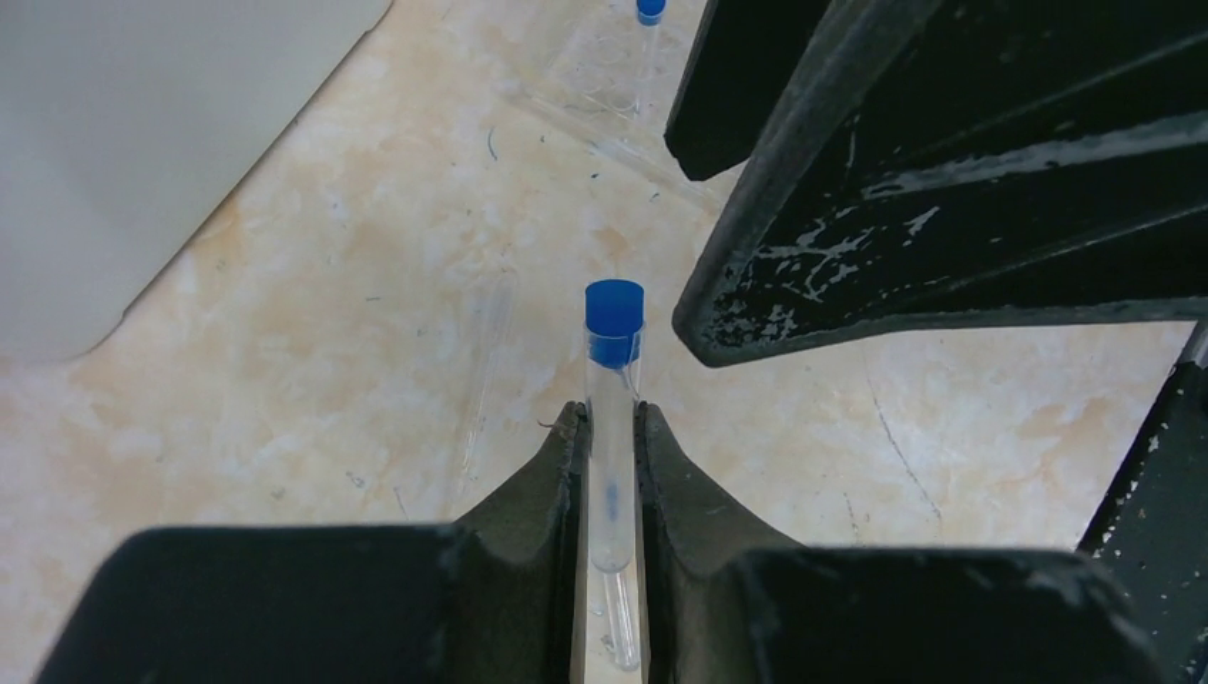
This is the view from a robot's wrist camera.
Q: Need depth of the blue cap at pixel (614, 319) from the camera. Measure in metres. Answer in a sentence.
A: Along the camera's viewing axis, the blue cap at pixel (614, 319) is 0.129 m out.
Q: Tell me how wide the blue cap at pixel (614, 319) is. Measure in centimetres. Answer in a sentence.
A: Width-wise, the blue cap at pixel (614, 319) comes in at 1.2 cm.
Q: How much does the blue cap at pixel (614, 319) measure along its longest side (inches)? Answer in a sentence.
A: The length of the blue cap at pixel (614, 319) is about 0.7 in.
